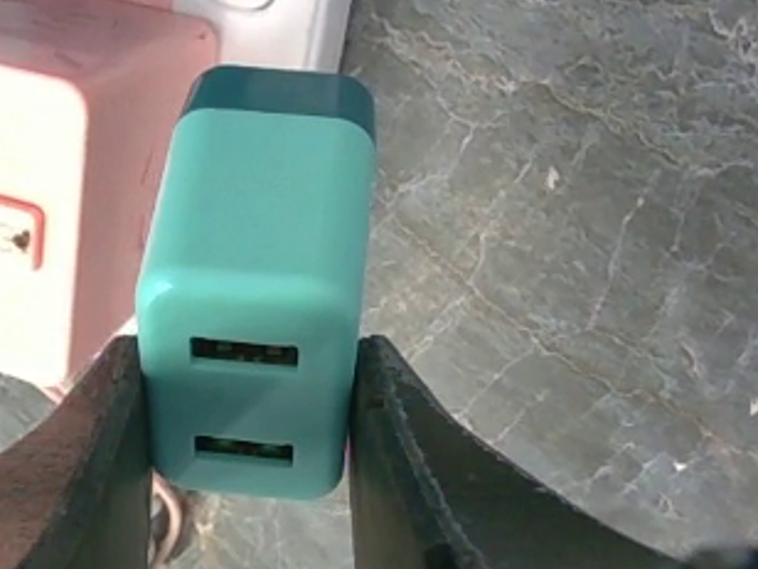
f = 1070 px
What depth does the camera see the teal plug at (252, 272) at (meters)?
Maybe 0.119 m.

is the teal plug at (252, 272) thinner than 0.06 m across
yes

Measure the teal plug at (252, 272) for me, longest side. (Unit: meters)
Maybe 0.056 m.

